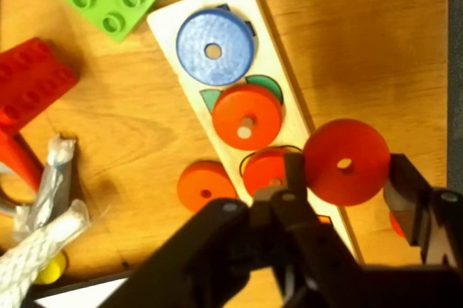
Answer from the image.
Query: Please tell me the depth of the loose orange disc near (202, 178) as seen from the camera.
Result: 9.2 inches.
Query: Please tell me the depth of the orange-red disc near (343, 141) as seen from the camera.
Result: 6.0 inches.
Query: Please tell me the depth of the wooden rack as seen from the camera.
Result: 7.6 inches.
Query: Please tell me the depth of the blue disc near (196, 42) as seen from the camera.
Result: 7.1 inches.
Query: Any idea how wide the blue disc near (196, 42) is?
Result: 1.4 inches.
